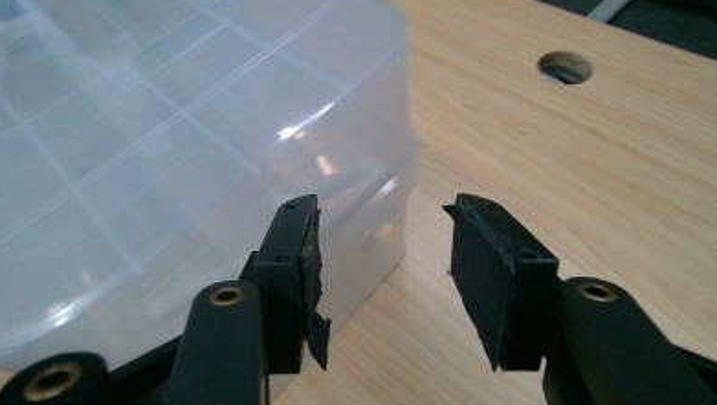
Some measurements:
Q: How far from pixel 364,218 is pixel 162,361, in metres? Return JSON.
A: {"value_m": 0.147}
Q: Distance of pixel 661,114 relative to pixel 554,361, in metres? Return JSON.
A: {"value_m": 0.370}
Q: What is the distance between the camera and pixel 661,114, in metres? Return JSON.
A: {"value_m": 0.344}
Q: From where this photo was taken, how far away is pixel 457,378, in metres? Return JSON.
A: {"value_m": 0.247}
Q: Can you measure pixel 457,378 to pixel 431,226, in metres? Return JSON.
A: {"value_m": 0.108}
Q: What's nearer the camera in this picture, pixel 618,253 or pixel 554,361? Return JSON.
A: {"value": "pixel 554,361"}
